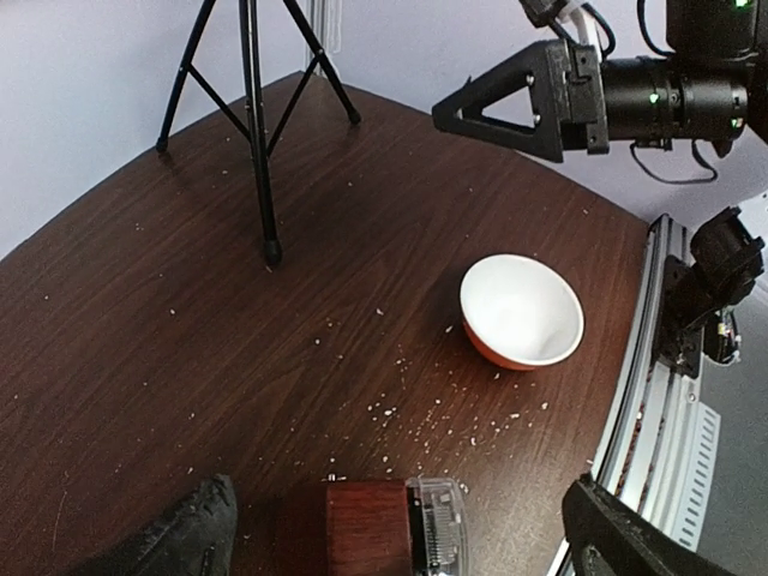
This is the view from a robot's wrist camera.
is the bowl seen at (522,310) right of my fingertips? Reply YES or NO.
YES

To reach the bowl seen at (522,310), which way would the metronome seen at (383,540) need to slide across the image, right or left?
Right

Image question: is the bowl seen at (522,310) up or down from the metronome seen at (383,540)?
Up

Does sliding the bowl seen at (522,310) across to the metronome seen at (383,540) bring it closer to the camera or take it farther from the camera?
Closer

